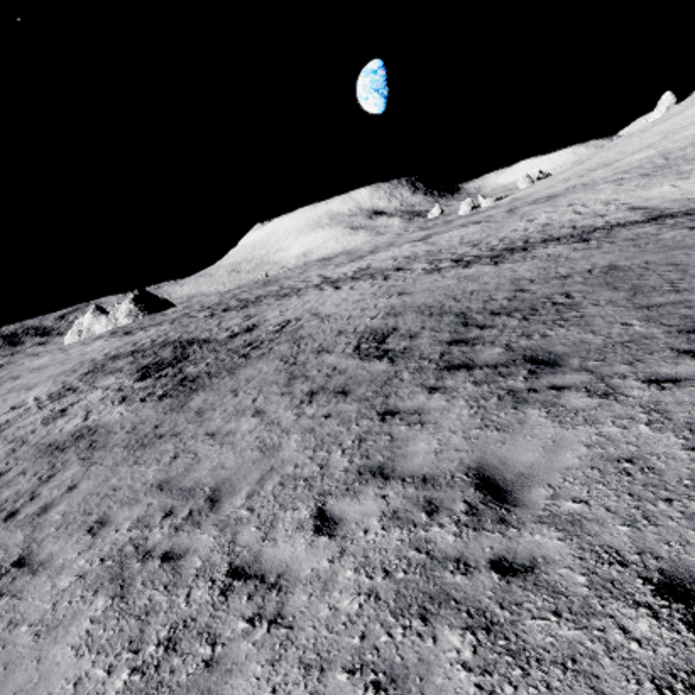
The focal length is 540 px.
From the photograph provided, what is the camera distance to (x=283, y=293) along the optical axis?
159ft

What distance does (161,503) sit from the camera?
8347mm

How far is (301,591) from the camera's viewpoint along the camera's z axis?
200 inches

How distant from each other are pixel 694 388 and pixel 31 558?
926 cm

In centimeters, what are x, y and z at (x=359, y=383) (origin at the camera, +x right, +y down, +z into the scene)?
(26, 78, 1160)

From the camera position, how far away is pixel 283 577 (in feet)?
17.7

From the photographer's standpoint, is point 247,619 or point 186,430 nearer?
point 247,619

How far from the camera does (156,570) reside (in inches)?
249

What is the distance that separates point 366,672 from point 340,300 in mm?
25395

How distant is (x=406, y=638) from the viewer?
4.08m

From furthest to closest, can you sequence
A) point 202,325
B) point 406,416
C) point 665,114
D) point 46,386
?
point 665,114 → point 202,325 → point 46,386 → point 406,416

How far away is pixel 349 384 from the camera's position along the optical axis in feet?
38.5

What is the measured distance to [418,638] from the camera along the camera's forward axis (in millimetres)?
4038

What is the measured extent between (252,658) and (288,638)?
0.31 metres

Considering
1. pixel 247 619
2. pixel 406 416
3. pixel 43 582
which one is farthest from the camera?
pixel 406 416

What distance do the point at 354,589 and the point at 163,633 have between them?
6.18ft

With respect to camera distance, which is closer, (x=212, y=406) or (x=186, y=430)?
(x=186, y=430)

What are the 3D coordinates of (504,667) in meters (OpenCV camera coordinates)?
(1.06, 2.15, 3.55)

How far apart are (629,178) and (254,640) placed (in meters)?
45.1

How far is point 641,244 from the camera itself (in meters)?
17.8

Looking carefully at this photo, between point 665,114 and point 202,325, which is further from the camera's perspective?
point 665,114

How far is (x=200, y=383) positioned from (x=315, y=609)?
529 inches

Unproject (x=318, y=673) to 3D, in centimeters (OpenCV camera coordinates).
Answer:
(-21, 245, 401)
